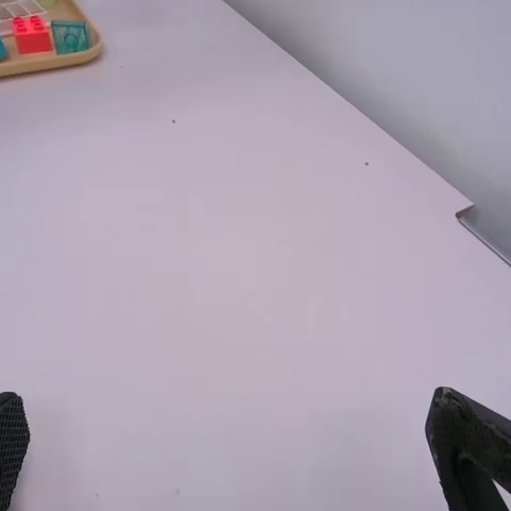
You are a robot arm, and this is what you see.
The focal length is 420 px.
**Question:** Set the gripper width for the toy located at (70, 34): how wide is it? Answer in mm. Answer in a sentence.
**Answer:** From the image, the width of the toy located at (70, 34) is estimated at 33 millimetres.

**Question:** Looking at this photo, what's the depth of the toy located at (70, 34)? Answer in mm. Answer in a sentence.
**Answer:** Relative to the camera, the toy located at (70, 34) sits at a depth of 410 millimetres.

